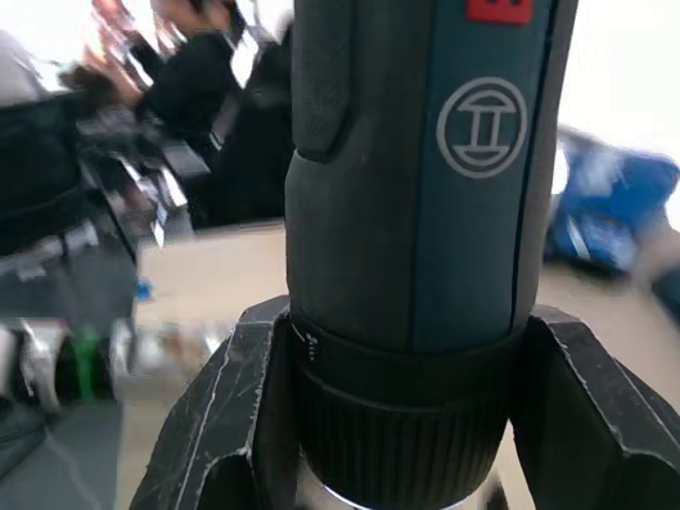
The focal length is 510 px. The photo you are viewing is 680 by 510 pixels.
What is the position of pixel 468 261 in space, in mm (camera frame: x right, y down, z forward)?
(16, 1, 63)

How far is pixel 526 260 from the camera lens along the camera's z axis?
0.068 meters

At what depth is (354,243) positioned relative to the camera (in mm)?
64

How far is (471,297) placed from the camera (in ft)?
0.214

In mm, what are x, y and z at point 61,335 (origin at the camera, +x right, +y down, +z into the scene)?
(-207, 60, 388)

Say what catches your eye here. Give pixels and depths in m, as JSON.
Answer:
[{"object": "screwdriver collar", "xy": [402, 442], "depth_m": 0.073}]

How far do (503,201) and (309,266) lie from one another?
0.089ft

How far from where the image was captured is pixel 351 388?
72mm

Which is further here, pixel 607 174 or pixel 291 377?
pixel 607 174

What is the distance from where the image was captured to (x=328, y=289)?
0.069 meters

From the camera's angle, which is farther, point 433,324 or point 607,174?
point 607,174

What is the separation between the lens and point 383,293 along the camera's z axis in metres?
0.065

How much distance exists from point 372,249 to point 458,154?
1.5cm

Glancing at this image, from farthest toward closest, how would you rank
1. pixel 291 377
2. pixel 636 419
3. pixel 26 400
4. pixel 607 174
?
pixel 607 174 > pixel 26 400 > pixel 291 377 > pixel 636 419

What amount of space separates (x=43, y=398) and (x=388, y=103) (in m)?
0.407

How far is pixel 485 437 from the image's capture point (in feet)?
0.257

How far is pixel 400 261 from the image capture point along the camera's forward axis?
0.063 m
